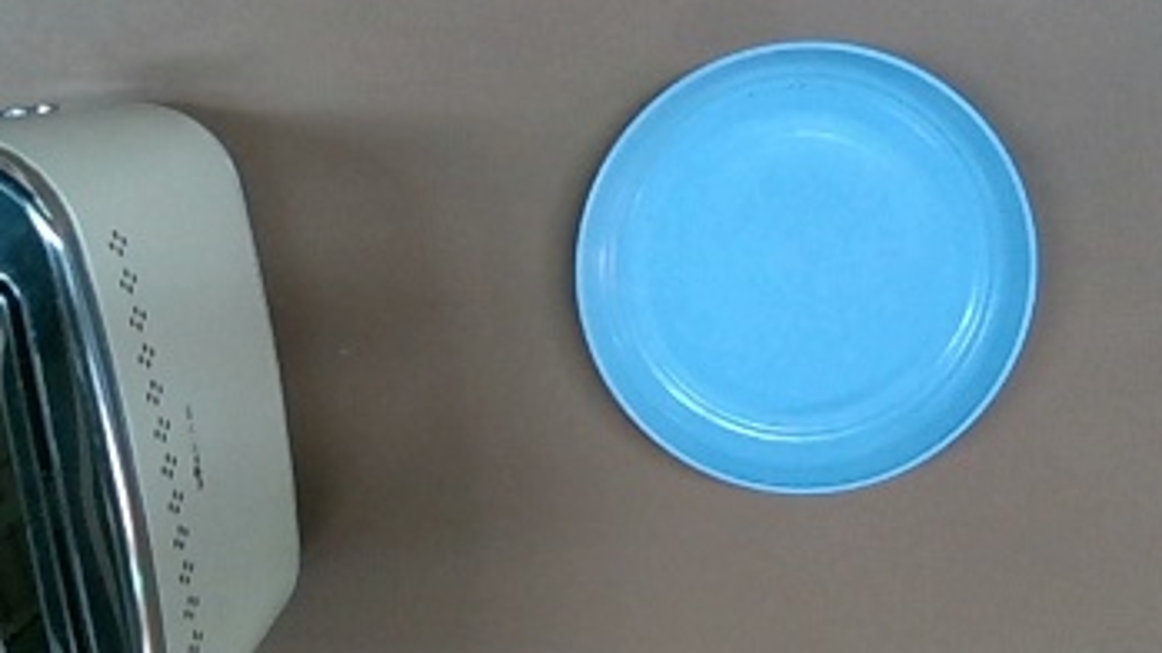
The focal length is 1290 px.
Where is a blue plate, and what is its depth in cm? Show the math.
Pixel: (807, 261)
Edge pixels: (577, 268), (1037, 268)
Size in pixels = 1037 − 577 = 460 px
Physical size ≈ 19.9 cm
Depth = focal length × physical size / size in pixels = 1290 × 19.9 / 460 = 55.8 cm
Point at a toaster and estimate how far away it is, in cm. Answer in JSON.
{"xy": [21, 288], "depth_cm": 40.0}
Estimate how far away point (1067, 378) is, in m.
0.588
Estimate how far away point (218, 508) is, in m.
0.485
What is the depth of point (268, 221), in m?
0.582
